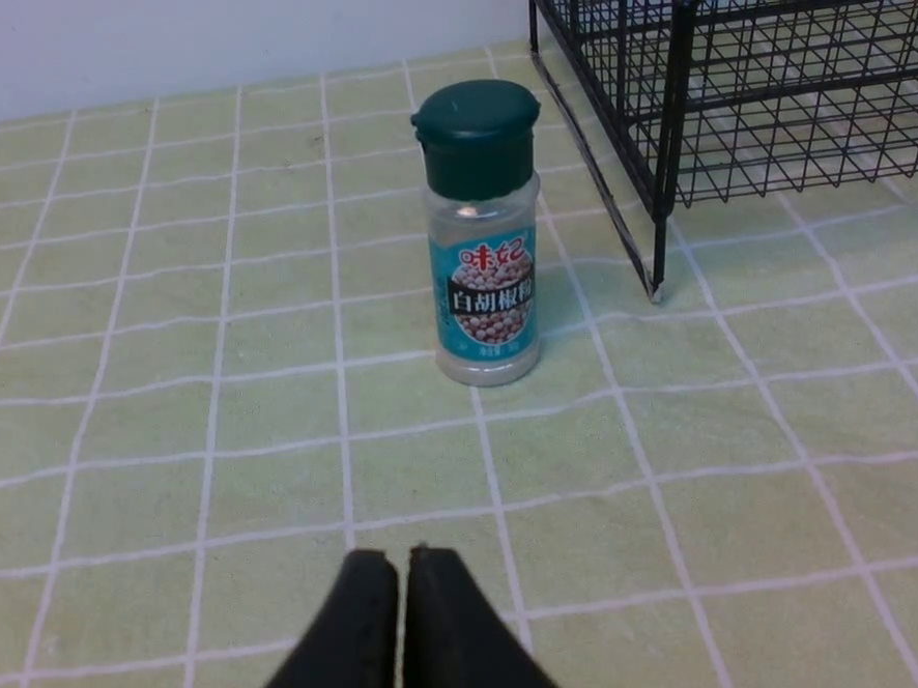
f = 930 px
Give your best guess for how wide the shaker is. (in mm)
35 millimeters
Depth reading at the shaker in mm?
298 millimeters
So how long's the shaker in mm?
106 millimeters
